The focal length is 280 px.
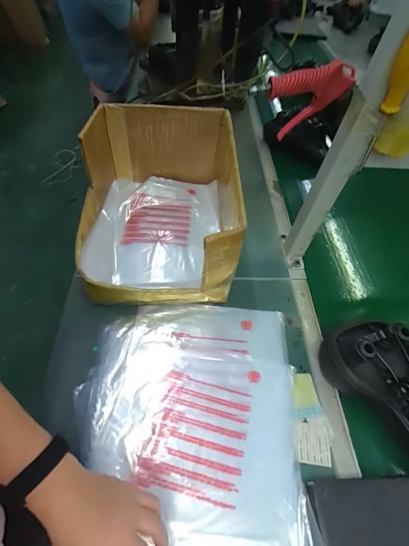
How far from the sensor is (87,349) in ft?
1.835

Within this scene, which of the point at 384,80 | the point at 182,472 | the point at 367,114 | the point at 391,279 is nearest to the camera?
the point at 384,80

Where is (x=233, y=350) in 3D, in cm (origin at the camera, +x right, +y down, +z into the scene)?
(6.0, 15.7, 55.9)

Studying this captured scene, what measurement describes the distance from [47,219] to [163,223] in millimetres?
1269

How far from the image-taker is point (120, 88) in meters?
1.372

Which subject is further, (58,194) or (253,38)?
(58,194)

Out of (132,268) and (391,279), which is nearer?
(132,268)

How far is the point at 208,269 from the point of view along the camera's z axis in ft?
1.569

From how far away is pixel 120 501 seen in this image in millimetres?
314

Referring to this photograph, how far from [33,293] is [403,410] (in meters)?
1.529

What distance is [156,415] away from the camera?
18.80 inches

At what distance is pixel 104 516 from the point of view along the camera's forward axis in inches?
11.56

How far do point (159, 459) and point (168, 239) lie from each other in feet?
1.483

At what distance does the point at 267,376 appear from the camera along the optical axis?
530mm

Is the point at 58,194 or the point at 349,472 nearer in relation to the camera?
the point at 349,472

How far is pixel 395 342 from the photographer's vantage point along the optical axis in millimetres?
509

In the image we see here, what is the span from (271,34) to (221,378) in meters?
1.000

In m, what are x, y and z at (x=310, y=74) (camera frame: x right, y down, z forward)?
(0.143, -0.269, 0.374)

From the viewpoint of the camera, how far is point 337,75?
0.376 meters

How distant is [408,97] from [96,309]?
0.632 meters

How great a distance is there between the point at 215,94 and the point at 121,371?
96.8cm

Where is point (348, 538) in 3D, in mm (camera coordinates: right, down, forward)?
(206, 380, 395)

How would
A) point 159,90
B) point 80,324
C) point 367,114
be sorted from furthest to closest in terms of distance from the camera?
point 159,90
point 80,324
point 367,114
